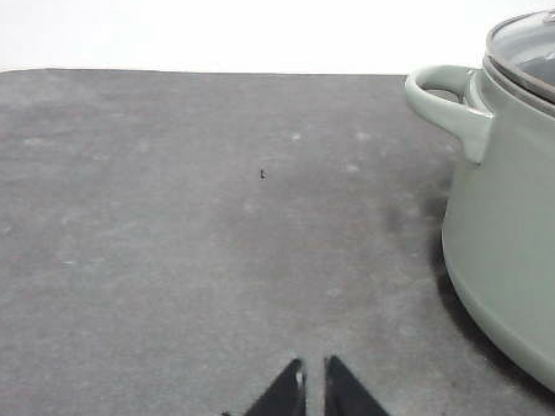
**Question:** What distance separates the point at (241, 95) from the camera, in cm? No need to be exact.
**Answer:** 66

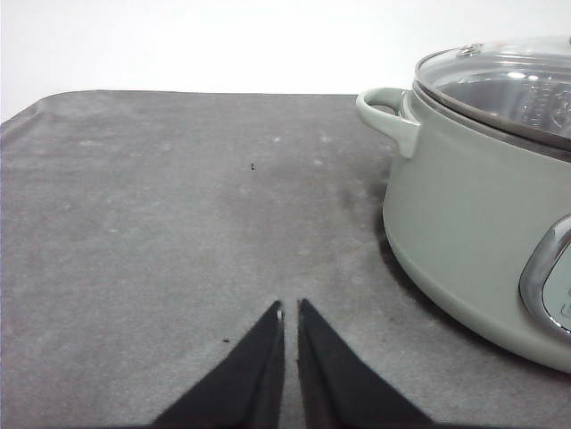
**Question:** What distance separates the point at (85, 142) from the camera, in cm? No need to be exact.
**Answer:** 52

